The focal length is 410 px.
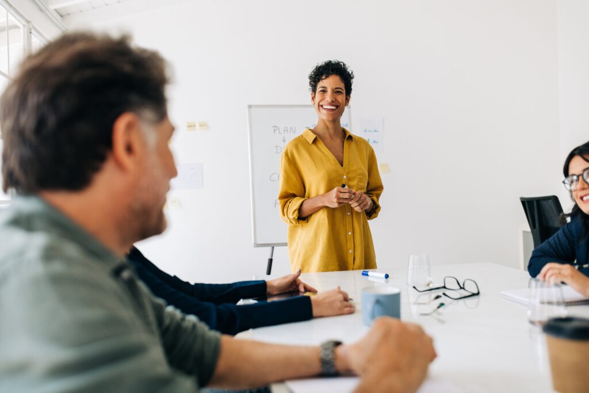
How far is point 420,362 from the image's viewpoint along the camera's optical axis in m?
0.71

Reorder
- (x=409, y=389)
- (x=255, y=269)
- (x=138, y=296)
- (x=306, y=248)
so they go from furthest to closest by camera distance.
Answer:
(x=255, y=269), (x=306, y=248), (x=409, y=389), (x=138, y=296)

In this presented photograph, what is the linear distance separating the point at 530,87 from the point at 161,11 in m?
3.56

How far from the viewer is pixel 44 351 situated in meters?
0.39

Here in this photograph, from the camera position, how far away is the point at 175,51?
3.73 metres

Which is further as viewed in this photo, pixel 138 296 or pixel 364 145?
pixel 364 145

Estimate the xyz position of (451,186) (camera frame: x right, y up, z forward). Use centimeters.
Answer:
(147, 9, 383)

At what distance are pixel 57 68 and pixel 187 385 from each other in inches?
17.0

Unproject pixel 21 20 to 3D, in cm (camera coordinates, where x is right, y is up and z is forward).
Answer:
(-204, 131, 304)

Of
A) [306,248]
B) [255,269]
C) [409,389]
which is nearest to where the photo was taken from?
[409,389]

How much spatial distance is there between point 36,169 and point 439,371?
2.44 ft

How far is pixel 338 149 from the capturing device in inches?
85.4

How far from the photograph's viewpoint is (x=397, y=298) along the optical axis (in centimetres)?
102

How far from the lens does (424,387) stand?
27.8 inches

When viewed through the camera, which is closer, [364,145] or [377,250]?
[364,145]

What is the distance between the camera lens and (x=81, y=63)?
53 centimetres

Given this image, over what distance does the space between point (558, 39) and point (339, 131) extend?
121 inches

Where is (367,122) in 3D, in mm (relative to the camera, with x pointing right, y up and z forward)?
(668, 676, 3738)

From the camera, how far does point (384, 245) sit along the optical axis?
374cm

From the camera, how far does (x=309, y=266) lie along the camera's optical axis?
6.60ft

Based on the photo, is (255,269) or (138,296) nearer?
(138,296)

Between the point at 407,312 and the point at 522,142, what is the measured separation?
344cm

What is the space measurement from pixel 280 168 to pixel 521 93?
3.00m
